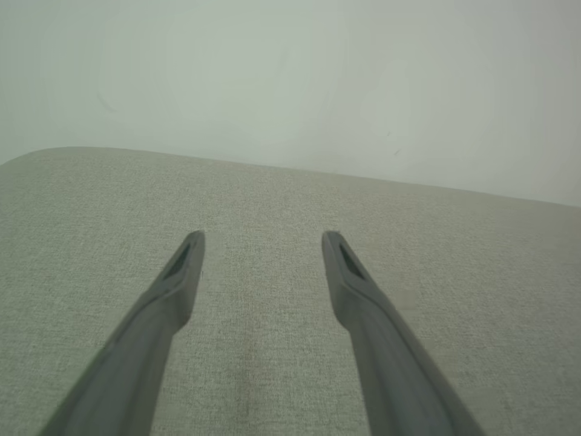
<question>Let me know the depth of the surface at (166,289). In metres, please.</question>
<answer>Approximately 0.077 metres.</answer>
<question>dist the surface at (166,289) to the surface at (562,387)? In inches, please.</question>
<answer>Somewhere around 11.3 inches.</answer>
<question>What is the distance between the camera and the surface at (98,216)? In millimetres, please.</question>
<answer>The camera is 258 millimetres from the surface at (98,216).</answer>
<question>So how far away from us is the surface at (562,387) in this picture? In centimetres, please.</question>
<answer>Approximately 22.0 centimetres.</answer>
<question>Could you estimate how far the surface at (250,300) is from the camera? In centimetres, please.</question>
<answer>Around 21.6 centimetres.</answer>
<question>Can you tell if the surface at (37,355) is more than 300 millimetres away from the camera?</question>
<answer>No.</answer>
